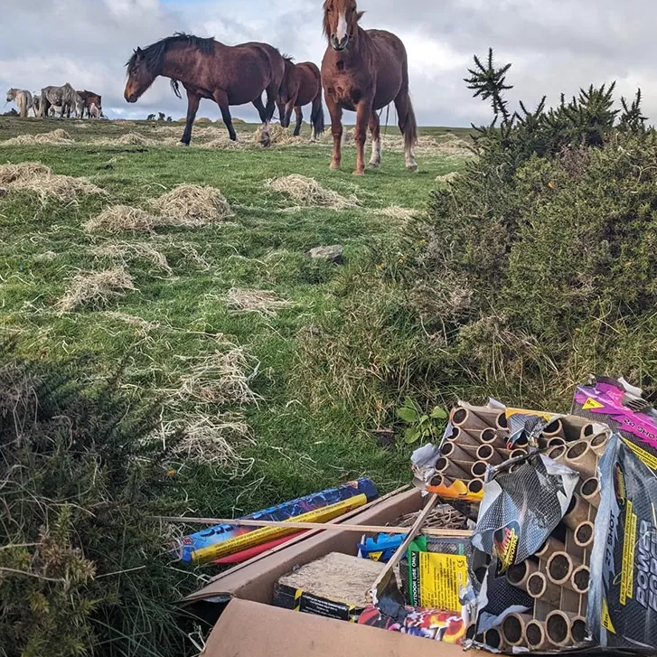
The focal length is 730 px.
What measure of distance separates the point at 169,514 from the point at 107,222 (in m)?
6.08

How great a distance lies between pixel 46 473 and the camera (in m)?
2.15

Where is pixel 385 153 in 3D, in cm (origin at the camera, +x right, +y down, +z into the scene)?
(156, -483, 1989)

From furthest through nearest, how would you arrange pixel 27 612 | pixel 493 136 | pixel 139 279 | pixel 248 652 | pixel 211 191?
pixel 211 191
pixel 139 279
pixel 493 136
pixel 248 652
pixel 27 612

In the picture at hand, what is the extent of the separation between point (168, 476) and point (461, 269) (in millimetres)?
2601

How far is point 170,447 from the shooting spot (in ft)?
9.46

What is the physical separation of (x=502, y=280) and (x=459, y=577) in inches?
94.6

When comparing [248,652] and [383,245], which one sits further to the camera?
[383,245]

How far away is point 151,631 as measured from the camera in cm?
220

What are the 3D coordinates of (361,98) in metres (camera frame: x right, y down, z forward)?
(0.61, -4.23, 13.27)

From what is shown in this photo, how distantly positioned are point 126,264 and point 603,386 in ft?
16.1

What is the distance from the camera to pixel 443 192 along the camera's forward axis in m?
5.51

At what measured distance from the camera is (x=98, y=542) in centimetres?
212

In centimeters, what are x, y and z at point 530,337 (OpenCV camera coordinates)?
(114, 5, 414)

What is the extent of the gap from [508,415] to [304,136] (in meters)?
21.9

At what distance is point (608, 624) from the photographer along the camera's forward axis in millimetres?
1822

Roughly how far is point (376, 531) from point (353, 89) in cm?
1150

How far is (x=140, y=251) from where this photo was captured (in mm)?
7299

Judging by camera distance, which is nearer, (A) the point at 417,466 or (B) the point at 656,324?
(A) the point at 417,466

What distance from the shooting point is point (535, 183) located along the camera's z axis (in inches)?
185

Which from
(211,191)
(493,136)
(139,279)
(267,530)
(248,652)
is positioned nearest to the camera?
(248,652)

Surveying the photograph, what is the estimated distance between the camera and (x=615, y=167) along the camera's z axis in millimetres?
4183

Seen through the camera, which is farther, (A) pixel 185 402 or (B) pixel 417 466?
(A) pixel 185 402
